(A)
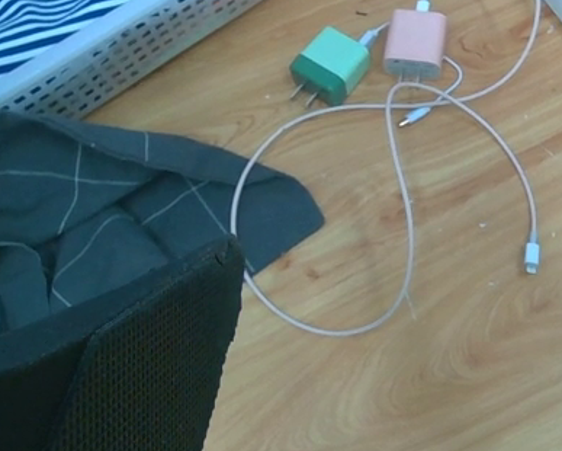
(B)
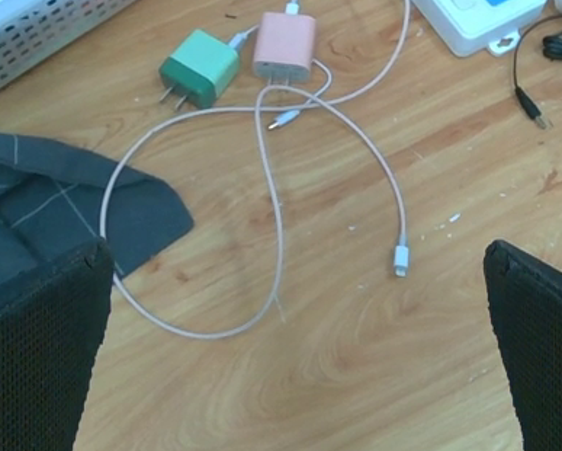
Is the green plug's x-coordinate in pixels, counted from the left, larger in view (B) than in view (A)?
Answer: No.
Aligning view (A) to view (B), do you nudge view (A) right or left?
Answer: Left.
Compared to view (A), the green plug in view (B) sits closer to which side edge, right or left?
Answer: Left.
